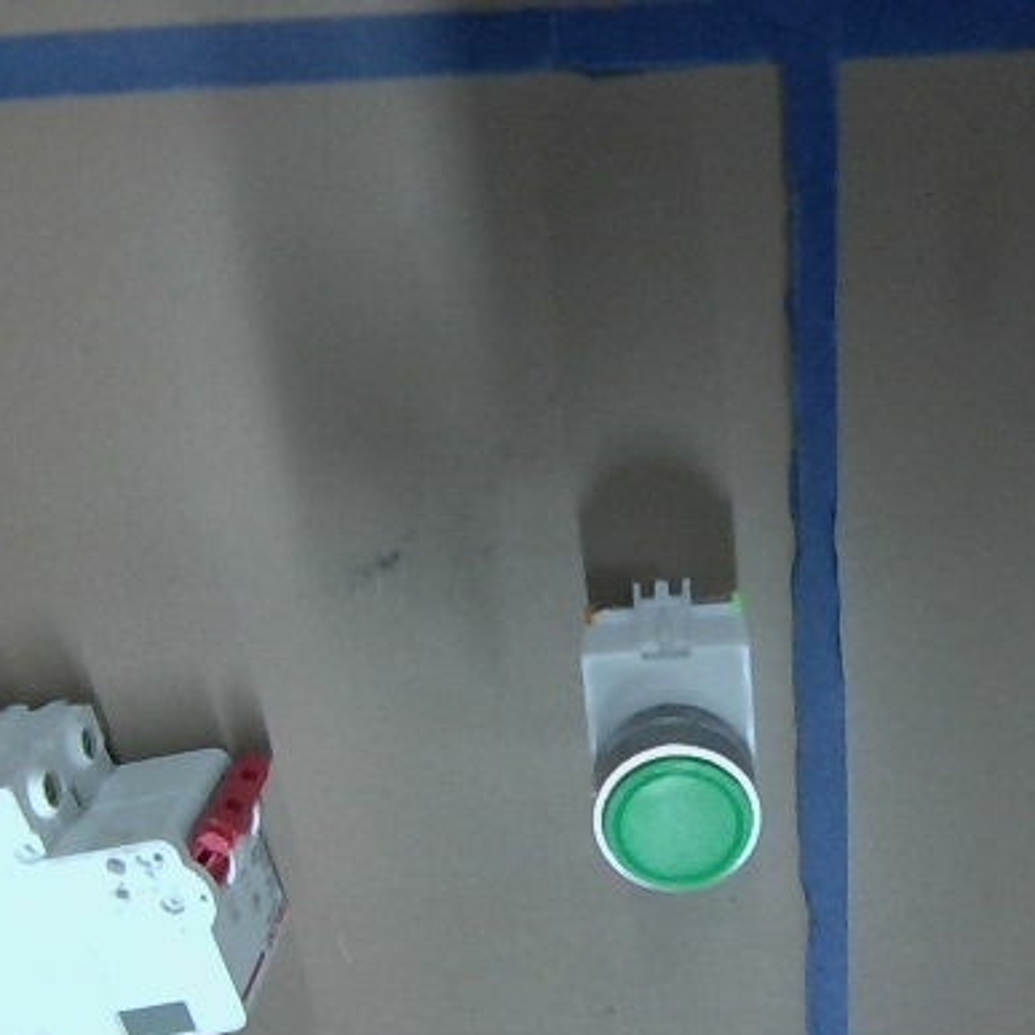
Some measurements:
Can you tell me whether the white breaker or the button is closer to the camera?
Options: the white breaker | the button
the button
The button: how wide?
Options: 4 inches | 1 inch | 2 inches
1 inch
